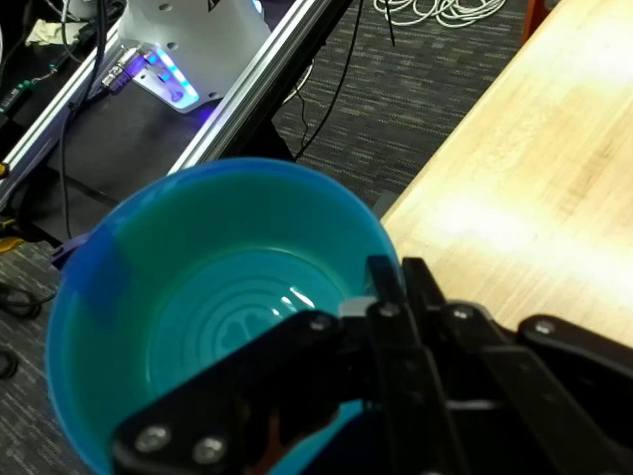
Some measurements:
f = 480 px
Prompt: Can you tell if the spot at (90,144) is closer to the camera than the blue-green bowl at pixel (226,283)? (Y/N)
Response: N.

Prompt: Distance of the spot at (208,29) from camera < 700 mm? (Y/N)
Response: Y.

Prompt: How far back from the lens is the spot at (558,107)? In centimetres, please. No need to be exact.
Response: It's about 34 cm away.

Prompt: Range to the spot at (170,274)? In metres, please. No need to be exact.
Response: Roughly 0.21 m.

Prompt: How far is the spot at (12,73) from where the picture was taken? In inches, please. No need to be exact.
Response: Maybe 30 in.

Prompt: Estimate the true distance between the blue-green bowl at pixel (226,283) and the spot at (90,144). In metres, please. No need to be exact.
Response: Roughly 0.50 m in a straight line.

